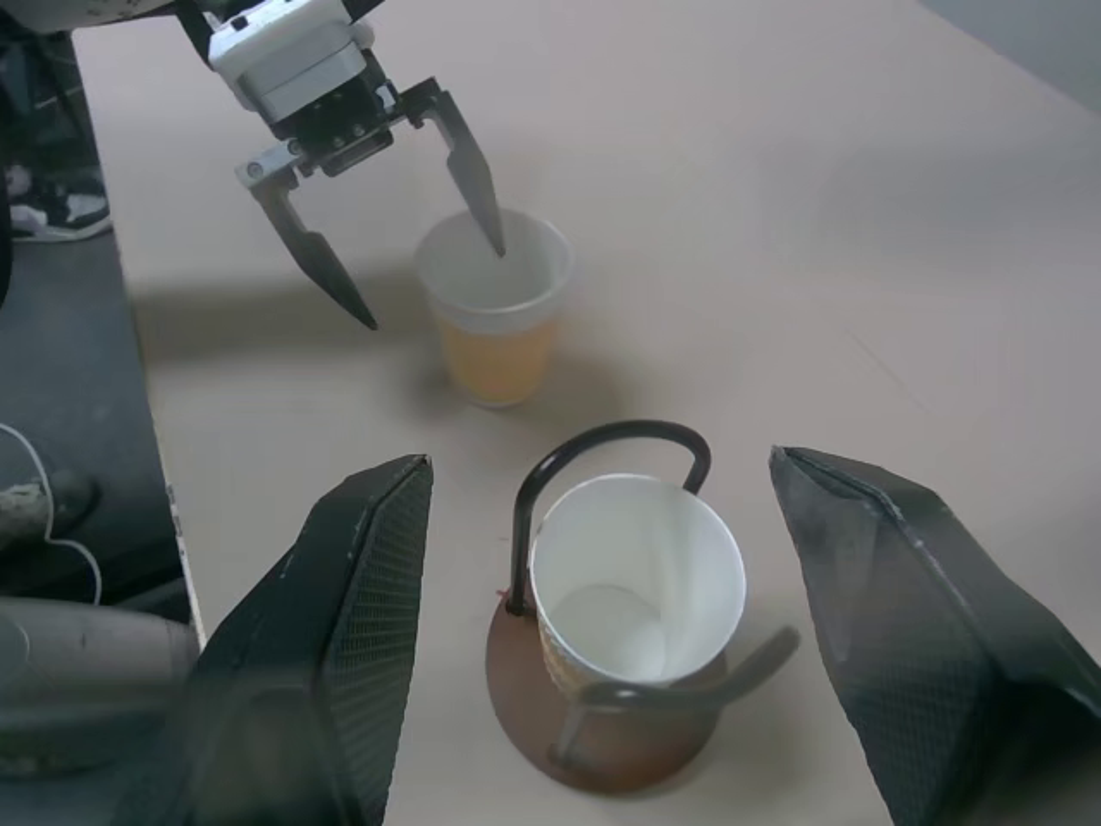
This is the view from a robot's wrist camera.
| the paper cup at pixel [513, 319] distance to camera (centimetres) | 30.7 |
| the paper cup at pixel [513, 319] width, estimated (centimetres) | 6.4 |
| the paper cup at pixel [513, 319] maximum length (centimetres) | 9.8 |
